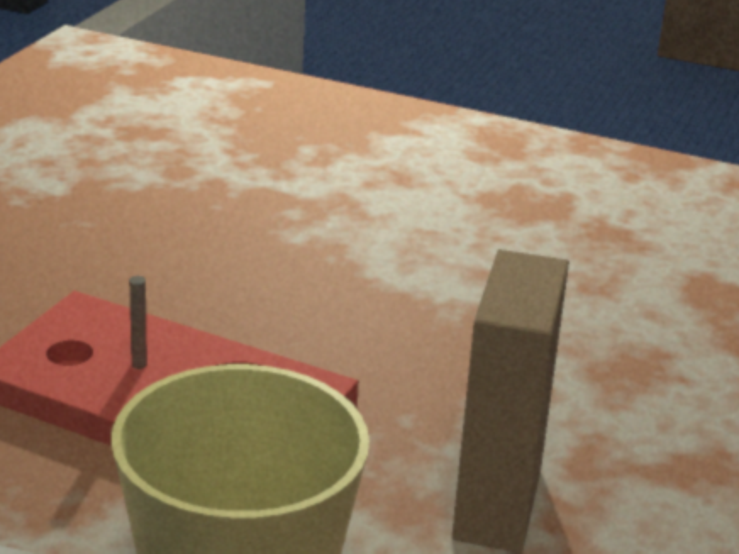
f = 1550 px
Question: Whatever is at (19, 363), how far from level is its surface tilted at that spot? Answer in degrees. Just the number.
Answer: 0

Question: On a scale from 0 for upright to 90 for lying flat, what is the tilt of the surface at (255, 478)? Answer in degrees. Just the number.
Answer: 9

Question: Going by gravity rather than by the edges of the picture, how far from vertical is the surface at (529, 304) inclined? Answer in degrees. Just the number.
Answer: 90

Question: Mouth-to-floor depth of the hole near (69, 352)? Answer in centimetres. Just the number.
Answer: 1.1

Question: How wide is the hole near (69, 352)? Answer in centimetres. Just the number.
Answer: 2.1

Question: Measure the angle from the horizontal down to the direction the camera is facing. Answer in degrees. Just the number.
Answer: 30

